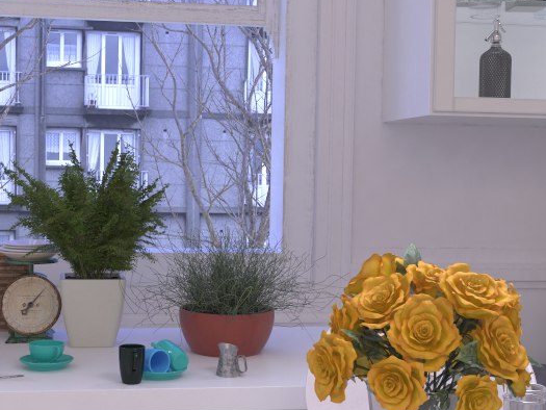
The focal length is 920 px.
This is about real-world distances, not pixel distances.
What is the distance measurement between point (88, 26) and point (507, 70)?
395 cm

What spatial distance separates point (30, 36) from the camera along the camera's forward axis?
598cm

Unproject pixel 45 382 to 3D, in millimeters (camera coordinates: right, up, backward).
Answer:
(-474, -370, -1892)

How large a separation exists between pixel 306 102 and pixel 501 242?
31.8 inches

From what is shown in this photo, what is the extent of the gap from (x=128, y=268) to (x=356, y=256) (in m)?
0.92

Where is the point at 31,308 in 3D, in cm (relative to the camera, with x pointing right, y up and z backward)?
(-62, -27, -234)

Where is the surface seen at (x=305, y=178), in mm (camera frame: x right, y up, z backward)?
(103, 86, -3015)

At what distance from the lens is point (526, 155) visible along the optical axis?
124 inches

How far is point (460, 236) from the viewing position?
122 inches

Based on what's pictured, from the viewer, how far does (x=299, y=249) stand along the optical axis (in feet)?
9.90

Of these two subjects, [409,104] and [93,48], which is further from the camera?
[93,48]

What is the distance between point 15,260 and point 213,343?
582mm

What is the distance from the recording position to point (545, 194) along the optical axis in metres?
3.17

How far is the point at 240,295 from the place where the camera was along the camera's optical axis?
222 centimetres

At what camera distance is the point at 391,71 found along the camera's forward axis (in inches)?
116

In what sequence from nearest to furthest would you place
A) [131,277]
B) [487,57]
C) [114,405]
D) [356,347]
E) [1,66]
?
1. [356,347]
2. [114,405]
3. [487,57]
4. [131,277]
5. [1,66]

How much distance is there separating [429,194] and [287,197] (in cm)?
47

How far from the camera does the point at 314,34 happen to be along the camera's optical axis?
9.86 feet

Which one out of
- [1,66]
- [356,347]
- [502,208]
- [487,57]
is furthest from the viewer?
[1,66]

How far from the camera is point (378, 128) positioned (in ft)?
9.93

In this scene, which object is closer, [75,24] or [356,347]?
[356,347]

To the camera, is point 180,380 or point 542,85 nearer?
point 180,380

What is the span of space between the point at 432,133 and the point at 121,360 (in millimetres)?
1542
